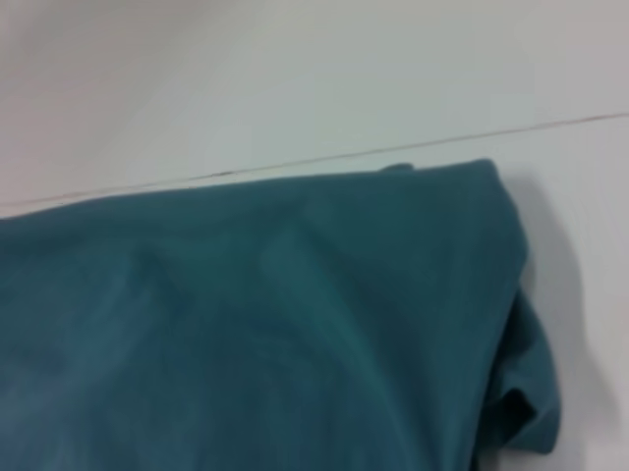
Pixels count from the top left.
* **depth reading for the spot at (417, 17):** 51.1 centimeters
* **distance from camera to the spot at (68, 15):** 85.1 centimeters
* **larger camera distance the spot at (533, 134) or the spot at (292, 52):** the spot at (292, 52)
